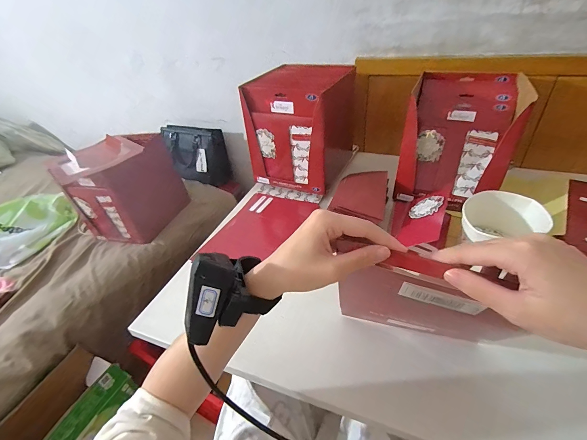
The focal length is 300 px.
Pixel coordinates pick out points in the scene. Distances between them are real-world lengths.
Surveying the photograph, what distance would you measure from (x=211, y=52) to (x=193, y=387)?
1007mm

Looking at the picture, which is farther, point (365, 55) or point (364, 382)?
point (365, 55)

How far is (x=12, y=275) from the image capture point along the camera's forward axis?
799 millimetres

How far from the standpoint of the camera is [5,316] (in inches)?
26.40

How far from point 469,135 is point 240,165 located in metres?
0.804

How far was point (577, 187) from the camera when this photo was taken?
0.629m

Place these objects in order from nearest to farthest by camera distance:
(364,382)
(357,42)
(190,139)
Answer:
(364,382) → (357,42) → (190,139)

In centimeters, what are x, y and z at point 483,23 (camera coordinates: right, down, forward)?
(44.2, -45.9, 69.1)

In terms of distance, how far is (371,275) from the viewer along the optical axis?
44.4 cm

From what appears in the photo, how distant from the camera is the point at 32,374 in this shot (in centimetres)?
58.4

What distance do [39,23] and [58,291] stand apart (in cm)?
122.7

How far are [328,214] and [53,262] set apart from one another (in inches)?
34.87

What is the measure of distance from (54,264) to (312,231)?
0.864 m

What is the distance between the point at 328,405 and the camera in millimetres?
414

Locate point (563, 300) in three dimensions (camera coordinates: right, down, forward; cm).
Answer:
(16.7, 5.0, 18.3)

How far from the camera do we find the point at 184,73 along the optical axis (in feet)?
3.481

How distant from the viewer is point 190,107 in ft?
3.802

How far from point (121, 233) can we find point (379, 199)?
70.9 centimetres

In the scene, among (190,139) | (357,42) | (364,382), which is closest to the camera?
(364,382)

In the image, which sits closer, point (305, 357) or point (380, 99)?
point (305, 357)

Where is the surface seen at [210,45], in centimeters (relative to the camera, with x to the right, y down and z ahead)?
(-26.9, -57.0, 96.7)

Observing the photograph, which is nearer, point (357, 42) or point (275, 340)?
point (275, 340)

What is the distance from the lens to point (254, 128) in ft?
2.277
